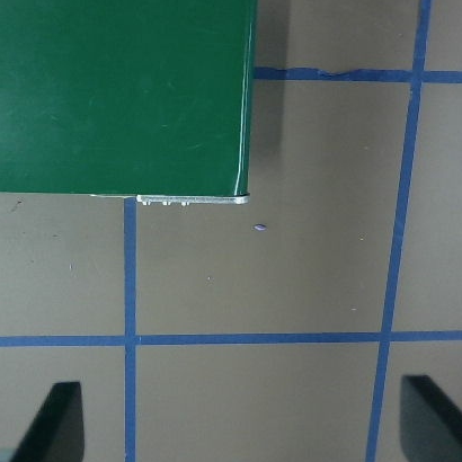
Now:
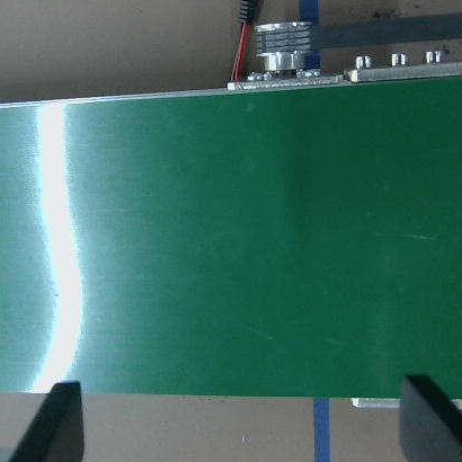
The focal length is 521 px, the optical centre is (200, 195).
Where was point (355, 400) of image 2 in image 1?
[140, 197]
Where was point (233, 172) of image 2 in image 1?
[59, 26]
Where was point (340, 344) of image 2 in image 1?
[129, 155]
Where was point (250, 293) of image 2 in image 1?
[68, 116]
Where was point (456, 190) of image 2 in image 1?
[204, 50]
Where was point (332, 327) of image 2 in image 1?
[124, 143]
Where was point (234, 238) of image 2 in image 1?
[58, 75]
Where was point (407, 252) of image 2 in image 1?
[173, 91]
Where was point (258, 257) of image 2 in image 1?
[74, 90]
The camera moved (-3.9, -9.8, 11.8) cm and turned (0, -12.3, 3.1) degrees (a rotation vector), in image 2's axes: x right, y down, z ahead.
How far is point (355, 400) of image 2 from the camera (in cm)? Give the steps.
Match in image 1: (140, 197)
Lens distortion: small
Corrected for the turn = (140, 197) rotated by (0, 12.3, -3.1) degrees = (252, 197)
Shift in y = 197 − 400 = -203 px
Pixels from centre = 197 − 195 = 2 px
Depth = (focal length × move down − pixels from centre × move ahead) / shift = (521 × (-9.8) − 2 × 11.8) / (-203) = (-5105.8 − 23.6) / (-203) = -5129.4 / (-203) = 25.3 cm
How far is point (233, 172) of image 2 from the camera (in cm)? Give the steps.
Match in image 1: (59, 26)
Lens distortion: small
Corrected for the turn = (59, 26) rotated by (0, 12.3, -3.1) degrees = (166, 37)
Shift in y = 37 − 172 = -135 px
Pixels from centre = 37 − 195 = -158 px
Depth = (focal length × move down − pixels from centre × move ahead) / shift = (521 × (-9.8) − (-158) × 11.8) / (-135) = (-5105.8 − (-1864.4)) / (-135) = -3241.4 / (-135) = 24.0 cm
